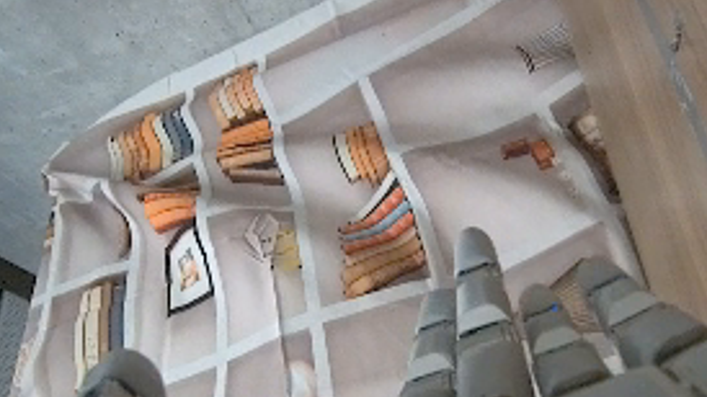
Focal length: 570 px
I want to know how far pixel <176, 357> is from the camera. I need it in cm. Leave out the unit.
75.6
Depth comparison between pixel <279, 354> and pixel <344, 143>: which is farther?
pixel <344, 143>
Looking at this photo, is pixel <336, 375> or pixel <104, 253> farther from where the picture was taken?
pixel <104, 253>
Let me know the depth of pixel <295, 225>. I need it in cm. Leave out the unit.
76.5
